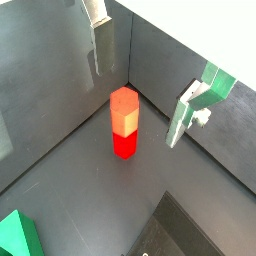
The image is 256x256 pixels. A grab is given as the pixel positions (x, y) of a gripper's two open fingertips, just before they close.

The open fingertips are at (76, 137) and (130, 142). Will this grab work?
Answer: No

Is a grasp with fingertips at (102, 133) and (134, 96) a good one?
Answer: Yes

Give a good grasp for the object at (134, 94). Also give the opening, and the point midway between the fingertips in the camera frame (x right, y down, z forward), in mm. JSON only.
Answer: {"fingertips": [[105, 116], [143, 116]], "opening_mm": 68, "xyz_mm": [-1, -16, 274]}

